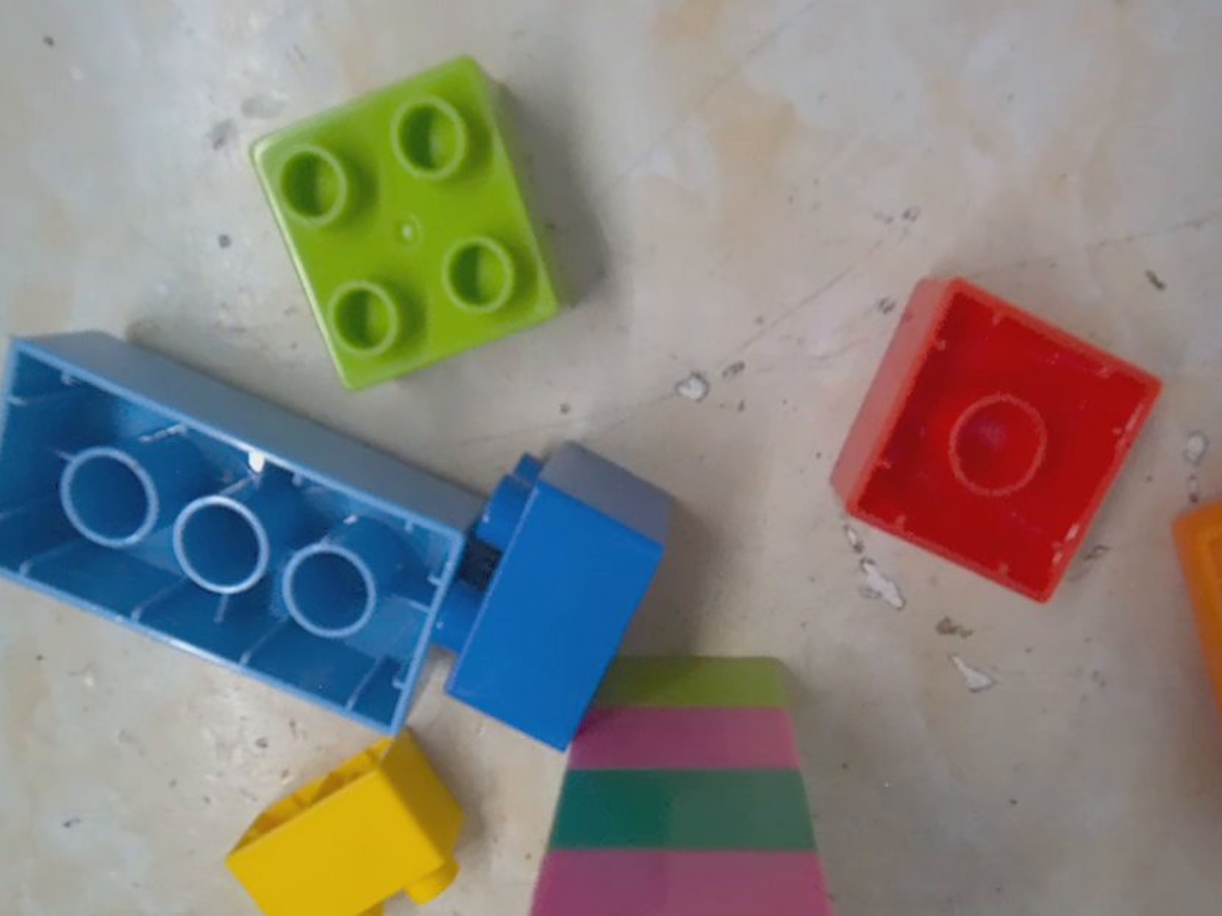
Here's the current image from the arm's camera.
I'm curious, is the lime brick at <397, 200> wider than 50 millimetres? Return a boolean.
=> False
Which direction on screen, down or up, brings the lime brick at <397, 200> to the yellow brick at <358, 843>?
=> Down
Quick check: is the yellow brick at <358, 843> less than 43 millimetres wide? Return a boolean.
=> True
